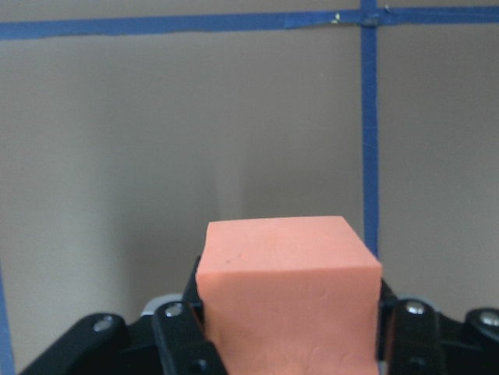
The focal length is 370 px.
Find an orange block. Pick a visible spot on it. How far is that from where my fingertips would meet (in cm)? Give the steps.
Where the fingertips would meet: at (282, 274), depth ≈ 15.9 cm
Orange block: at (288, 285), depth ≈ 11.9 cm
Ahead = object depth - fingertip depth = 11.9 - 15.9 = -4.0 cm
Right of the fingertips ≈ -0.1 cm
Down from the fingertips ≈ -0.6 cm
Total distance = √(ahead² + right² + down²) = √((-4.0)² + (-0.1)² + (-0.6)²) = 4.0 cm
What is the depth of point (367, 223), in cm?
23.3
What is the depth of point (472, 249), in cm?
23.6
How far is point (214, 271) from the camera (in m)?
0.12
